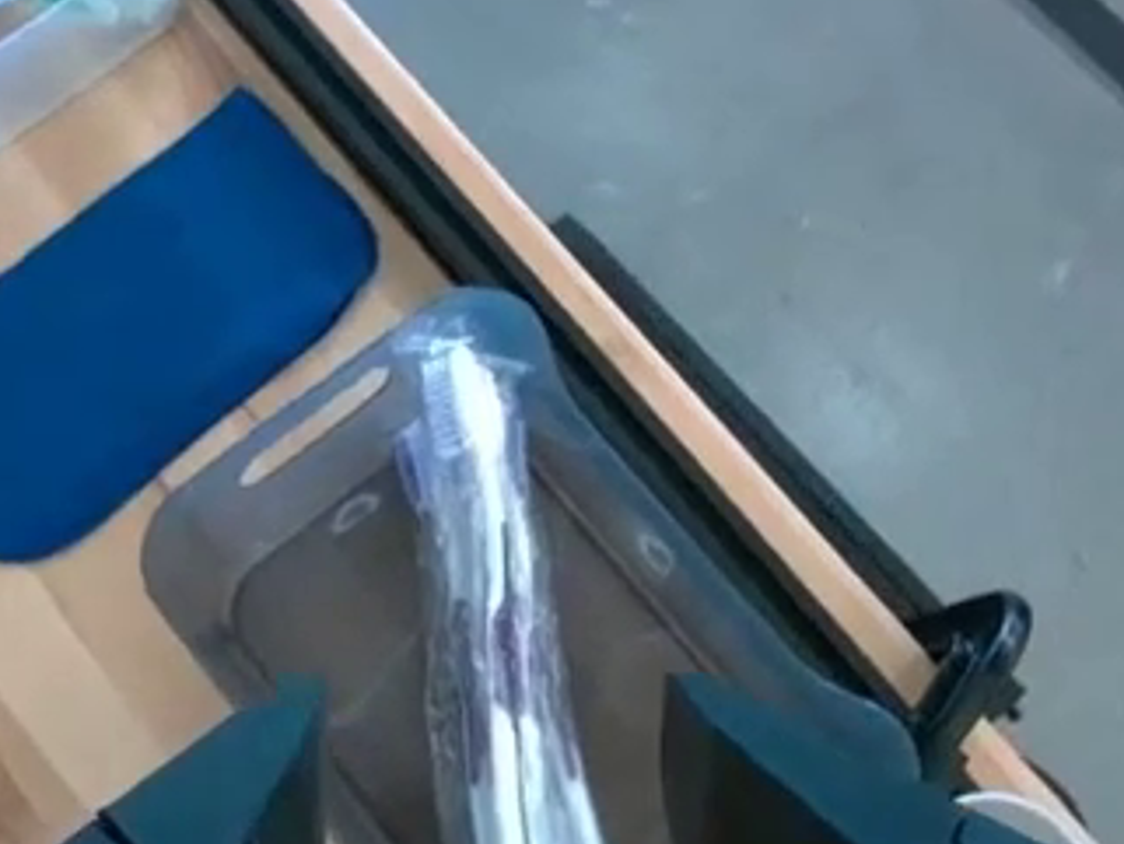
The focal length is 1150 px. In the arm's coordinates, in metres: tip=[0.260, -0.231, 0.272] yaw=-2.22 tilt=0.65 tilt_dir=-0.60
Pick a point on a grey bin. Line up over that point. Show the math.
Grey bin: pixel (344, 618)
Going straight down, the gripper lands at: (480, 829)
Gap right in the picture ≈ -0.044 m
Gap up in the picture ≈ 0.072 m
Picture right, in the arm's axes = (cos(yaw), sin(yaw)) = (cos(-2.22), sin(-2.22)) = (-0.605, -0.797)
Picture up, in the arm's axes = (-sin(yaw), cos(yaw)) = (0.797, -0.605)
Move = gap right · picture right + gap up · picture up = -0.044 · (-0.605, -0.797) + 0.072 · (0.797, -0.605) = (0.084, -0.008) m
Goal = tip + move = (0.260, -0.231) + (0.084, -0.008) = (0.344, -0.239) m
Length of the move = √(0.084² + (-0.008)²) = 0.084 m
Already lined up (within 0.02 m)? 0.084 ≥ 0.02, so no
